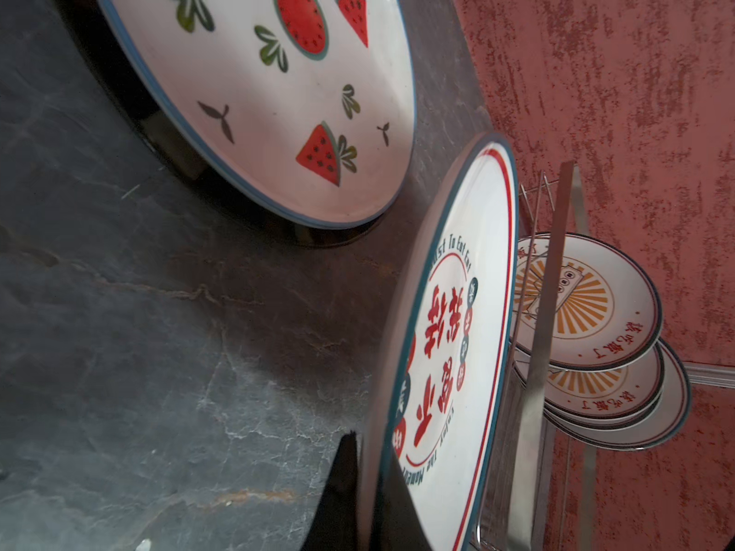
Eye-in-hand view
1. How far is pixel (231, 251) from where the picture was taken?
About 17.1 cm from the camera.
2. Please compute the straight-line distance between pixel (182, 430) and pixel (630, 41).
My estimate is 57.5 cm.
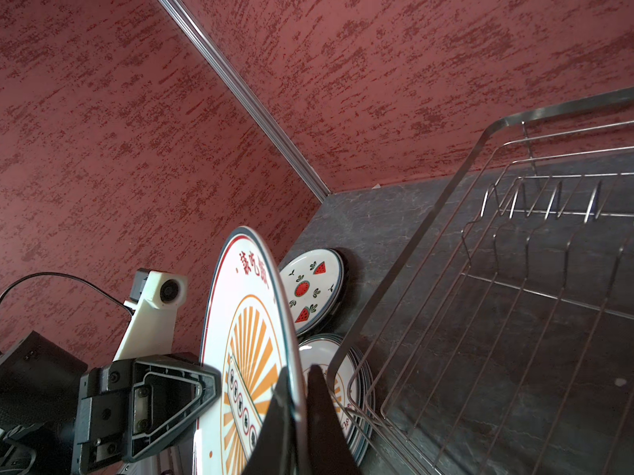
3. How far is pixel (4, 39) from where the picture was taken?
About 47.5 cm from the camera.
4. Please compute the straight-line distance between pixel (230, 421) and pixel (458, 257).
My estimate is 37.8 cm.
